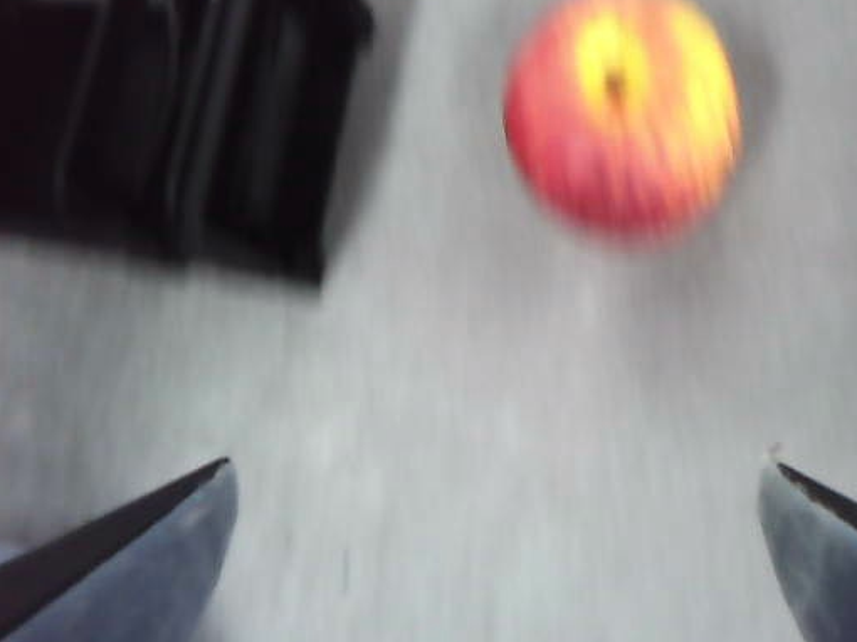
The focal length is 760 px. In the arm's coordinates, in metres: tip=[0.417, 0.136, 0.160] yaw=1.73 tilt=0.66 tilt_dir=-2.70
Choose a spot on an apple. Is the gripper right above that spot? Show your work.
Apple: pixel (622, 120)
Spot straight below the gripper: (586, 505)
Error right in the picture: about 0.019 m
Error up in the picture: about 0.107 m
Picture right, in the arm's axes = (cos(yaw), sin(yaw)) = (cos(1.73), sin(1.73)) = (-0.159, 0.987)
Picture up, in the arm's axes = (-sin(yaw), cos(yaw)) = (-0.987, -0.159)
Move = error right * picture right + error up * picture up = 0.019 * (-0.159, 0.987) + 0.107 * (-0.987, -0.159) = (-0.109, 0.002) m
Target = tip + move = (0.417, 0.136) + (-0.109, 0.002) = (0.308, 0.138) m
Length of the move = sqrt((-0.109)^2 + 0.002^2) = 0.109 m
Lined up (within 0.02 m)? 0.109 >= 0.02, so no
